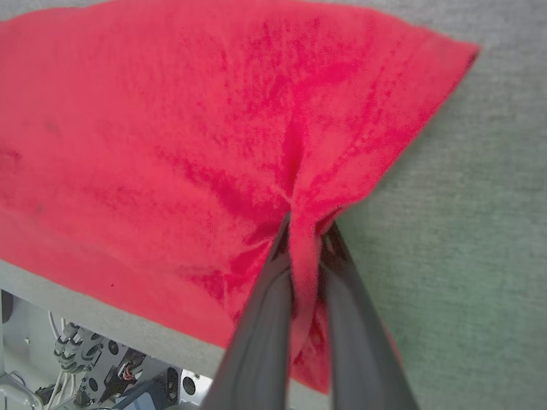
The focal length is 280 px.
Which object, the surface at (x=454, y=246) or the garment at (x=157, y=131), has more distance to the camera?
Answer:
garment at (x=157, y=131)
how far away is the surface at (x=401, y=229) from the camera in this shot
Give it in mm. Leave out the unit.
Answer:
89
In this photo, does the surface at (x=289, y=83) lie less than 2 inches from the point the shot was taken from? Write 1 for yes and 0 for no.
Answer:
0
